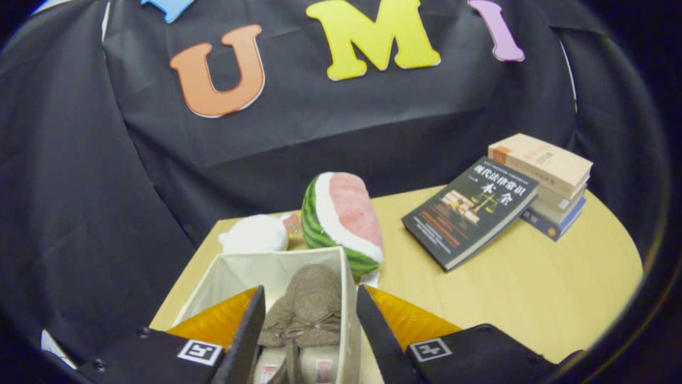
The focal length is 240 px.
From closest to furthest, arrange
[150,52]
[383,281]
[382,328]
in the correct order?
1. [382,328]
2. [383,281]
3. [150,52]

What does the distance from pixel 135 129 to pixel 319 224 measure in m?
0.759

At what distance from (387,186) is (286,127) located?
1.230ft

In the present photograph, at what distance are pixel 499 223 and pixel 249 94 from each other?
71.8 cm

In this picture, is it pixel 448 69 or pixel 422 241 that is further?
pixel 448 69

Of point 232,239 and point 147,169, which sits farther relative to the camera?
point 147,169

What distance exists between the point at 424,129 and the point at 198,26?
82.6 cm

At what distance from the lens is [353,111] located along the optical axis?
0.641 meters

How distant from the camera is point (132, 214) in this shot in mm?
569

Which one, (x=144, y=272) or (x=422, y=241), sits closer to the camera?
(x=422, y=241)

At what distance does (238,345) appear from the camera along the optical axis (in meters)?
0.074

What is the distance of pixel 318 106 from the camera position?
630 mm

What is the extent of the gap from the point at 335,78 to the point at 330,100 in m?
0.075

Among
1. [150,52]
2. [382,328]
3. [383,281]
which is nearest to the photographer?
[382,328]

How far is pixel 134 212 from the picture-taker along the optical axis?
1.898 feet

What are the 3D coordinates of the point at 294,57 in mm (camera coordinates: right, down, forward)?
(-122, -437, 560)

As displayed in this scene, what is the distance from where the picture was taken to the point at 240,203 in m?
0.759

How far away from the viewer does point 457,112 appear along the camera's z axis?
64.4 centimetres

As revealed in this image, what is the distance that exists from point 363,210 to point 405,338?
36.0 centimetres

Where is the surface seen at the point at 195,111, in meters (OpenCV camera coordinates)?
(-0.446, -0.287, 0.600)

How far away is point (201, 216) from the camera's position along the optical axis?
76.3cm

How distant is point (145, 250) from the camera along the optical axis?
23.39 inches

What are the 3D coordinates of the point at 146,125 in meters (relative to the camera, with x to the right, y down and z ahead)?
(-0.649, -0.258, 0.568)
